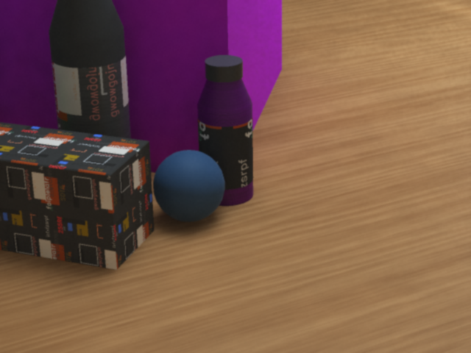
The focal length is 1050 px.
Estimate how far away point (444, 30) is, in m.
1.305
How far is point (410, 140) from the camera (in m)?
0.981
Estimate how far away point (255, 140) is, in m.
0.986
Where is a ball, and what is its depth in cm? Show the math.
Position in the image: (188, 185)
Edge pixels: (153, 186), (224, 186)
Size in pixels = 224 - 153 = 71 px
Physical size ~ 5.5 cm
Depth = focal length * physical size / size in pixels = 1050 * 5.5 / 71 = 81.3 cm
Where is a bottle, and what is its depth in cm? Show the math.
Position in the image: (227, 126)
Edge pixels: (223, 55), (227, 205)
Size in pixels = sqrt((227 - 223)**2 + (205 - 55)**2) = 150 px
Physical size ~ 12.2 cm
Depth = focal length * physical size / size in pixels = 1050 * 12.2 / 150 = 85.4 cm
